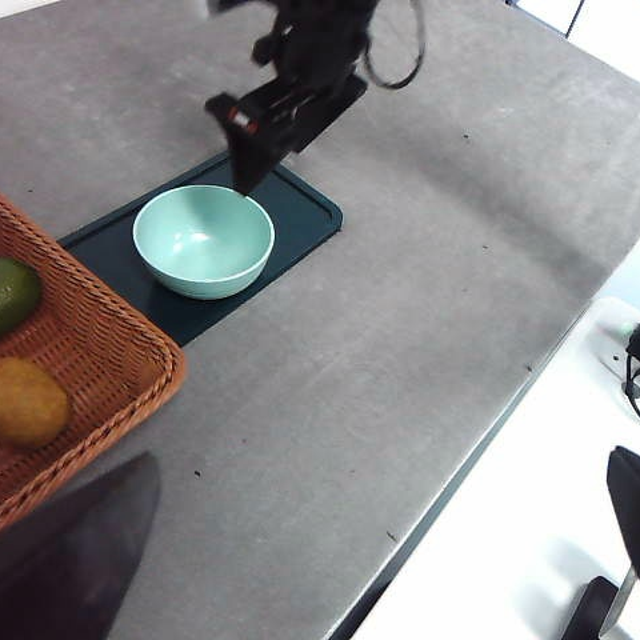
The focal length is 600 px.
<question>Would you mind estimating how wide the bowl is in cm? Answer in a sentence.</question>
<answer>To fit around the bowl, the fingers should spread 11.9 centimetres.</answer>
<question>Give me the depth of the wicker basket. In cm, please. Answer in a sentence.</question>
<answer>Measured from the camera, the wicker basket is 49.5 centimetres away.</answer>
<question>Report the depth value at the bowl. In cm, please. Answer in a sentence.</question>
<answer>The distance between the camera and the bowl comes out to 60.5 centimetres.</answer>
